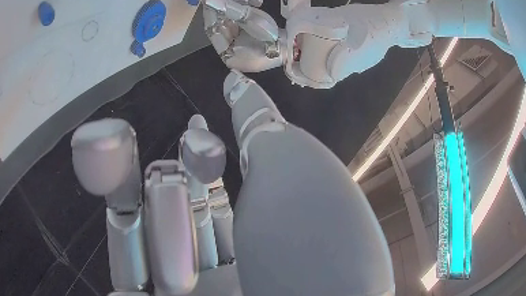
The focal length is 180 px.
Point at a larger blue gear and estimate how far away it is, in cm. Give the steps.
Location: (150, 18)
Edge pixels: (138, 41), (159, 0)
Size in pixels = √((159 − 138)² + (41 − 0)²) = 46 px
Actual size ≈ 5.9 cm
Depth = focal length × actual size ÷ size in pixels = 180 × 5.9 ÷ 46 = 23.1 cm
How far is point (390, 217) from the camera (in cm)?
216.5
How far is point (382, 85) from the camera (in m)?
1.058
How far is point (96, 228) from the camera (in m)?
0.532
